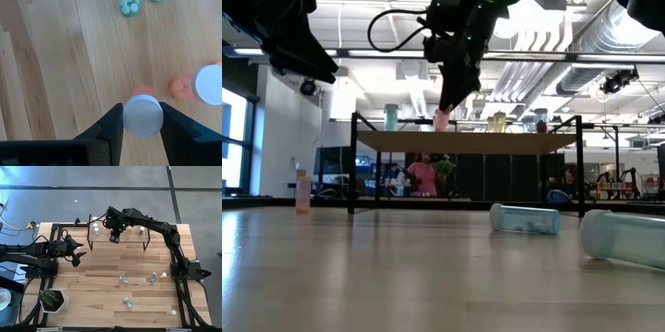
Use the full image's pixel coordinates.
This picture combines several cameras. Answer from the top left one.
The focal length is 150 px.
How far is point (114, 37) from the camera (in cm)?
15.7
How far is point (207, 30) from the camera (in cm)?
16.6
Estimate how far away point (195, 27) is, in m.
0.17
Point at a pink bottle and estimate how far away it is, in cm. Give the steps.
Position in the image: (143, 116)
Edge pixels: (123, 111), (162, 111)
Size in the image = 162 − 123 = 39 px
Actual size ≈ 2.4 cm
Depth = focal length × actual size ÷ size in the image = 150 × 2.4 ÷ 39 = 9.2 cm
